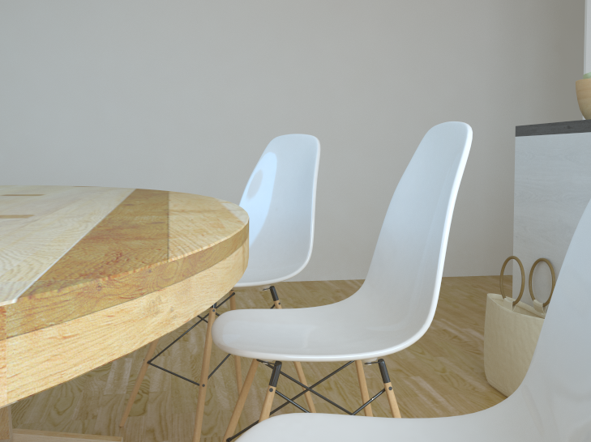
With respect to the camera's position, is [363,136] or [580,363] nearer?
[580,363]

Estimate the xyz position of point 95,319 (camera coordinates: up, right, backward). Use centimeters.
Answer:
(-7, -15, -55)

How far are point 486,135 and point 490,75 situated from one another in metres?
0.42

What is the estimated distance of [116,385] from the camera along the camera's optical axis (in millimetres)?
2644

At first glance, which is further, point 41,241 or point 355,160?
point 355,160

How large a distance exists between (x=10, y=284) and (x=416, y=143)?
14.8 ft

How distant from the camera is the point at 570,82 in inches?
199

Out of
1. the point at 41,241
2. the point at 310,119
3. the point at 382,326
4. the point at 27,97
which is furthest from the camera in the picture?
the point at 310,119

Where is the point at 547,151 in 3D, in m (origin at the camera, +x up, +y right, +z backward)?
(0.24, 0.86, -2.40)

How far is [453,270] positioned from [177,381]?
9.19 ft

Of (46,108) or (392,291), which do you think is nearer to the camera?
(392,291)

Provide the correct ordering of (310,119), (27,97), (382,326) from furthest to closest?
(310,119), (27,97), (382,326)

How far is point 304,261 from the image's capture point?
2133 millimetres

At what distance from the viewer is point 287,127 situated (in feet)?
15.5

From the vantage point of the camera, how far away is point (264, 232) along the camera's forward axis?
236 centimetres

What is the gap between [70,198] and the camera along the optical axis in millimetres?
1604

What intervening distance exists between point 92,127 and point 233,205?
11.0ft

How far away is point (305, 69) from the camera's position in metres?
4.71

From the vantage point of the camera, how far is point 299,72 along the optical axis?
4707 mm

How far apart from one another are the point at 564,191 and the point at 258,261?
103 cm

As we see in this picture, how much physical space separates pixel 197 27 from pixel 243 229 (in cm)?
384

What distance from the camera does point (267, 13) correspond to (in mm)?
4638

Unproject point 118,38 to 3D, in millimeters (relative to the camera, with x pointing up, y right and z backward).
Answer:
(1143, -1102, -4498)
